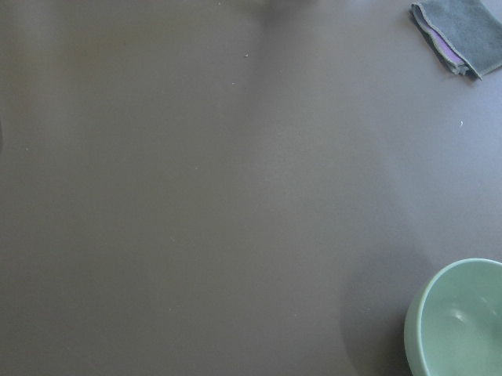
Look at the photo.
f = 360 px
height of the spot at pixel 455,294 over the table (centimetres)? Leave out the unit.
1.9

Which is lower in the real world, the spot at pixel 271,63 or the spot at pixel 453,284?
spot at pixel 271,63

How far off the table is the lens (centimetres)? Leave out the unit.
31.3

